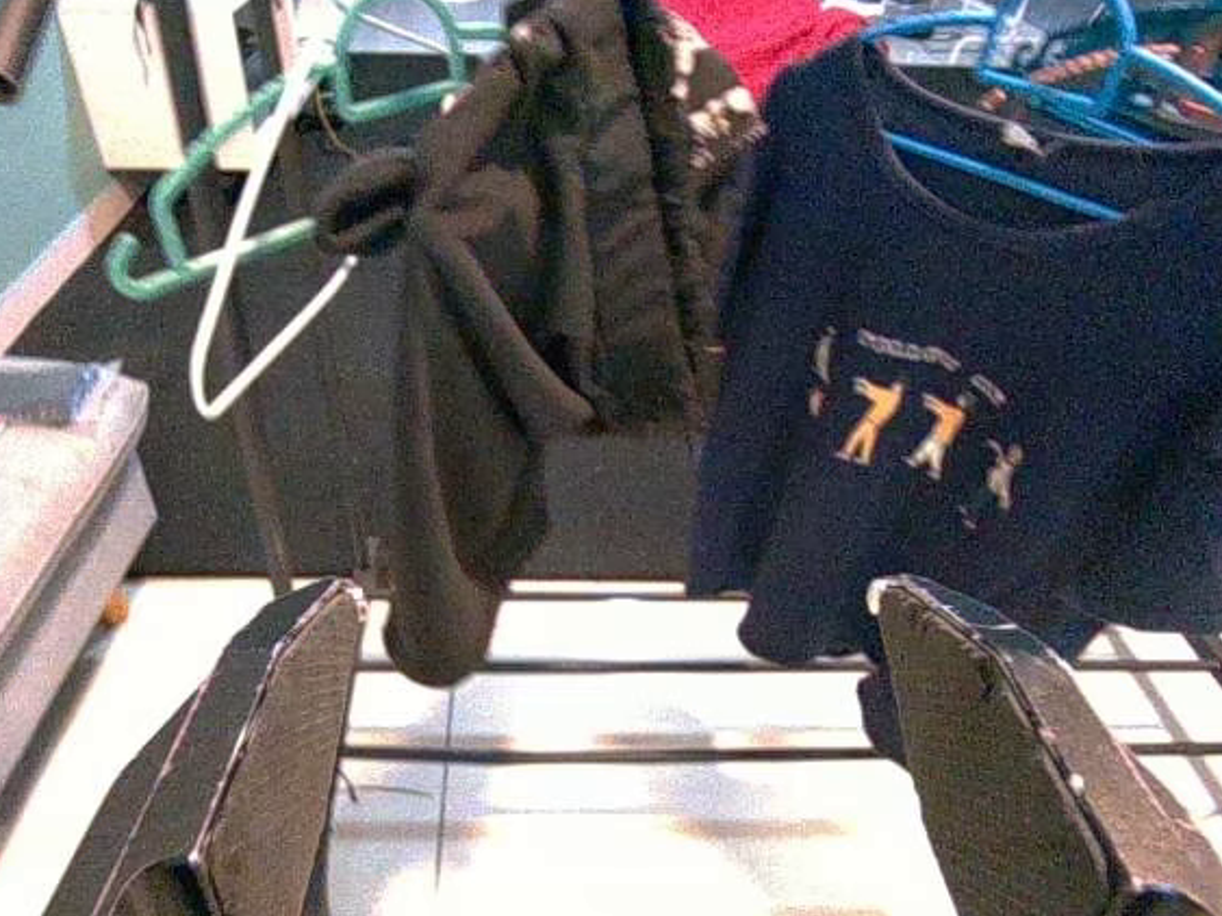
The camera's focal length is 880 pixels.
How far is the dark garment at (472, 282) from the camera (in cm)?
47.4
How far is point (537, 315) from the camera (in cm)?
45.9
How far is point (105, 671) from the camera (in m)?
1.103
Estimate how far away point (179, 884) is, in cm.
6.8
